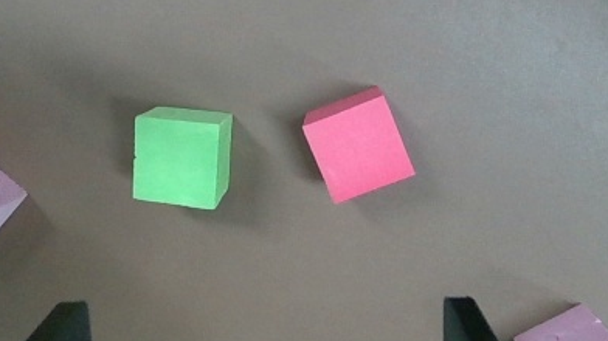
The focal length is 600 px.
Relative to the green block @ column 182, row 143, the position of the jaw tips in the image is lower.
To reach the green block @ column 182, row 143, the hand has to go left.
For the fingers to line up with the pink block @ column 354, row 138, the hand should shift 5 cm to the right.
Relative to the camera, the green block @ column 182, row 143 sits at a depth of 41 cm.
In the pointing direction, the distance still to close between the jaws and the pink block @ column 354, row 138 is 25 cm.
